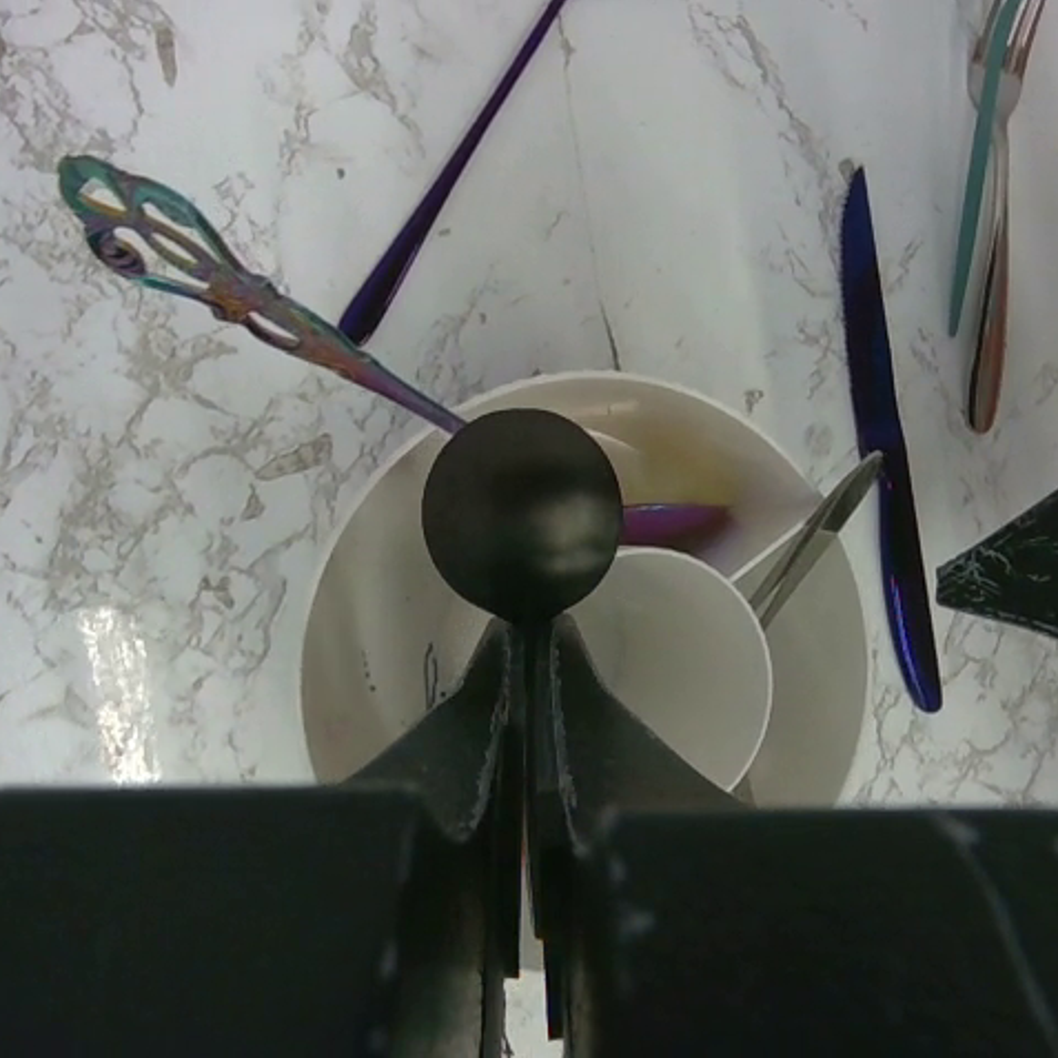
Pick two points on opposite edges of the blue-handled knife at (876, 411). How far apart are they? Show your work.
Actual size ≈ 20.3 cm
Opposite edges: (845, 203), (922, 711)
Apparent size = √((922 − 845)² + (711 − 203)²) = 514 px
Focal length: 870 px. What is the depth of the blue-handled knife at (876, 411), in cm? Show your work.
Distance from the camera = focal length × actual size / apparent size = 870 × 20.3 / 514 = 34.4 cm
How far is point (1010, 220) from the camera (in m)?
0.362
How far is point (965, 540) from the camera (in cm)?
35.4
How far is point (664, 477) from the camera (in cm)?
25.0
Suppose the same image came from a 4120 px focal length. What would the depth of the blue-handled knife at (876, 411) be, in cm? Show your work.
Distance from the camera = focal length × actual size / apparent size = 4120 × 20.3 / 514 = 162.7 cm
